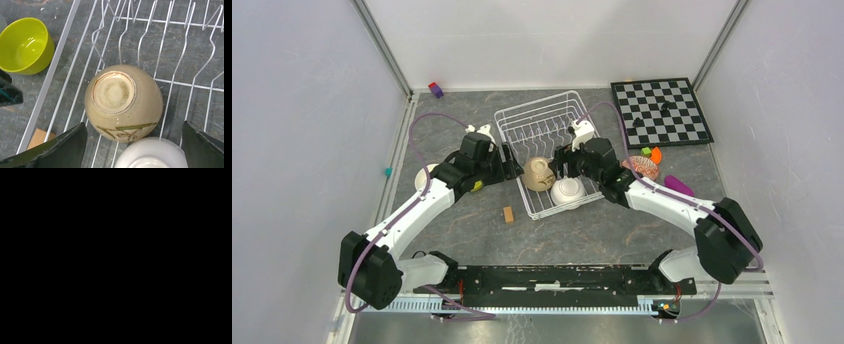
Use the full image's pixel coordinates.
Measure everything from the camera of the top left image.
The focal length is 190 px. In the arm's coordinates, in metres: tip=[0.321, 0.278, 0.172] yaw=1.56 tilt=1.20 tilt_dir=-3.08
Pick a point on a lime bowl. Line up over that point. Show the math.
Lime bowl: at (21, 45)
Spot straight below the gripper: (149, 141)
Error right in the image ≈ -0.263 m
Error up in the image ≈ 0.208 m
Image right, in the arm's axes = (cos(yaw), sin(yaw)) = (cos(1.56), sin(1.56)) = (0.011, 1.000)
Image up, in the arm's axes = (-sin(yaw), cos(yaw)) = (-1.000, 0.011)
Move = error right × image right + error up × image up = -0.263 × (0.011, 1.000) + 0.208 × (-1.000, 0.011) = (-0.211, -0.261) m
New position = tip + move = (0.321, 0.278) + (-0.211, -0.261) = (0.110, 0.017) m
Length of the move = √((-0.211)² + (-0.261)²) = 0.336 m
Lined up already (within 0.02 m)? 0.336 ≥ 0.02, so no
